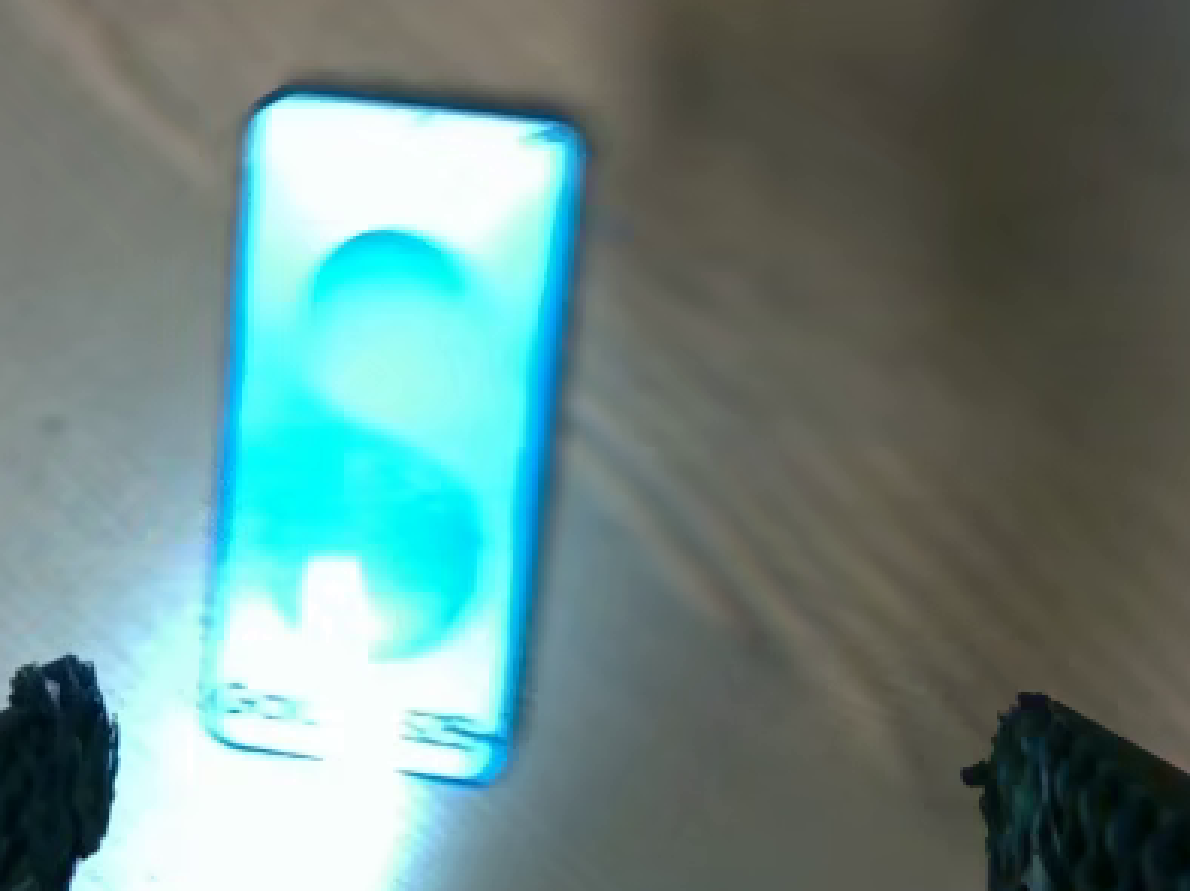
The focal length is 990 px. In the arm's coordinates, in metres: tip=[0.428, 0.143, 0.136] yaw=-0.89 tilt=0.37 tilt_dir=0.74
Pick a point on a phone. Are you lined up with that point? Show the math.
Phone: at (406, 218)
Spot straight below the gripper: (554, 501)
Error right in the picture ≈ -0.035 m
Error up in the picture ≈ 0.067 m
Picture right, in the arm's axes = (cos(yaw), sin(yaw)) = (cos(-0.89), sin(-0.89)) = (0.629, -0.777)
Picture up, in the arm's axes = (-sin(yaw), cos(yaw)) = (0.777, 0.629)
Move = error right * picture right + error up * picture up = -0.035 * (0.629, -0.777) + 0.067 * (0.777, 0.629) = (0.030, 0.069) m
New position = tip + move = (0.428, 0.143) + (0.030, 0.069) = (0.458, 0.212) m
Length of the move = sqrt(0.030^2 + 0.069^2) = 0.075 m
Lined up (within 0.02 m)? 0.075 >= 0.02, so no
